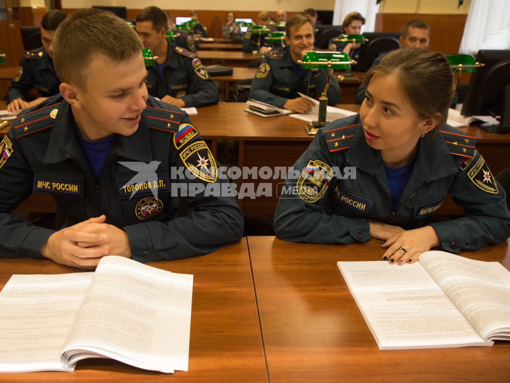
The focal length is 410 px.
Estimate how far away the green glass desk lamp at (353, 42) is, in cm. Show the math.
Edges: (350, 34), (352, 80)
Physical size ≈ 39.1 cm
Size in the image = √((352 - 350)² + (80 - 34)²) = 46 px
Depth = focal length · physical size / size in the image = 410 · 39.1 / 46 = 348.5 cm
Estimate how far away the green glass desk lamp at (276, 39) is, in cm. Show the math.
Edges: (264, 38), (285, 38)
Physical size ≈ 22.2 cm
Size in the image = 285 - 264 = 21 px
Depth = focal length · physical size / size in the image = 410 · 22.2 / 21 = 433.4 cm
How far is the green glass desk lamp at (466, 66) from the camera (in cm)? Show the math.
Edges: (449, 64), (483, 64)
Physical size ≈ 18.0 cm
Size in the image = 483 - 449 = 34 px
Depth = focal length · physical size / size in the image = 410 · 18.0 / 34 = 217.1 cm
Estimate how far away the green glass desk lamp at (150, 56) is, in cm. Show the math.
Edges: (142, 49), (154, 62)
Physical size ≈ 10.0 cm
Size in the image = √((154 - 142)² + (62 - 49)²) = 18 px
Depth = focal length · physical size / size in the image = 410 · 10.0 / 18 = 227.8 cm
